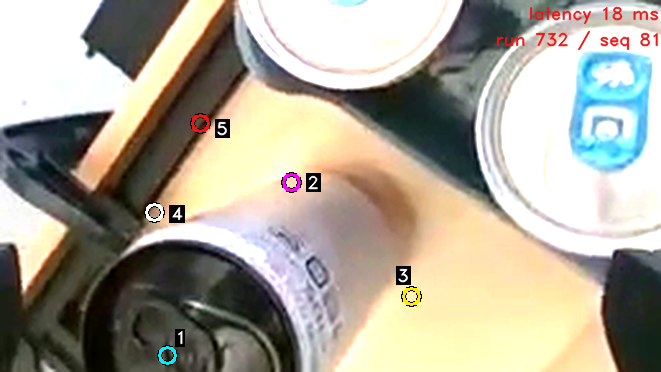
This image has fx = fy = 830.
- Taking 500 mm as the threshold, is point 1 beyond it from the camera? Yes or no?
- No
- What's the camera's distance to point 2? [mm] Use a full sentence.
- Along the camera's viewing axis, point 2 is 284 mm out.
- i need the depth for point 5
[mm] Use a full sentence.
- In camera coordinates, point 5 has a depth of 336 mm.
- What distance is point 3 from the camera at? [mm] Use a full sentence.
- From the lens, point 3 is about 337 mm away.
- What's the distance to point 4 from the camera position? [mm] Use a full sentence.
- The distance from the camera to point 4 is 359 mm.
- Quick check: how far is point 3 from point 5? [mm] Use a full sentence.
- Going straight from point 3 to point 5 covers 110 mm.
